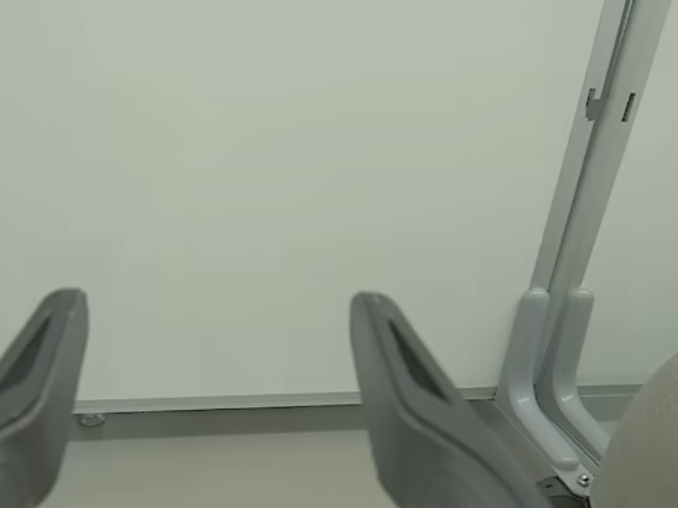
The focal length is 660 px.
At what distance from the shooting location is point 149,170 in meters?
0.715

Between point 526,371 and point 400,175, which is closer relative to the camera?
point 400,175

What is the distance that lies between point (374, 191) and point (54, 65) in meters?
0.391

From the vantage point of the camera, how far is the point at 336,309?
86.1 cm

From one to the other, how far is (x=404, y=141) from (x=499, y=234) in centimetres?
18.7

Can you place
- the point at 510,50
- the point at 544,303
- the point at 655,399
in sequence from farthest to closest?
1. the point at 544,303
2. the point at 510,50
3. the point at 655,399

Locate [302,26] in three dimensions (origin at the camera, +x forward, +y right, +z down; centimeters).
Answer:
(71.5, -4.0, -24.2)

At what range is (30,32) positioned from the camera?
62.3 cm

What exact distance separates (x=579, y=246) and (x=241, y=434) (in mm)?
512

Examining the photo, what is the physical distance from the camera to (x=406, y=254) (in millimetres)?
862

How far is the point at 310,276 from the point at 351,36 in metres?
0.282

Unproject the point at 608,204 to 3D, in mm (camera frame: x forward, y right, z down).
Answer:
(923, 335, -61)

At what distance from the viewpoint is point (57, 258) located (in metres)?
0.718

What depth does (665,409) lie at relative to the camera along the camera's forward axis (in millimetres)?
657

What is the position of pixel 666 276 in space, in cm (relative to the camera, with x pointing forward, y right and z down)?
(99.8, 43.7, 3.2)

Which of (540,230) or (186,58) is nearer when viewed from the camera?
(186,58)

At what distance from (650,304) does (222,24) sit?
2.307 ft

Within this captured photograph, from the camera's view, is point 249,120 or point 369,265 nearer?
point 249,120

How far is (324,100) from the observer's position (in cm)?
75.2

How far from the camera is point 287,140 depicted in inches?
29.76

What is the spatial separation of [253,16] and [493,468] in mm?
679

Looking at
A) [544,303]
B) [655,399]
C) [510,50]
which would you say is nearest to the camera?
[655,399]

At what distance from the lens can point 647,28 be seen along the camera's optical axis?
84.6 centimetres
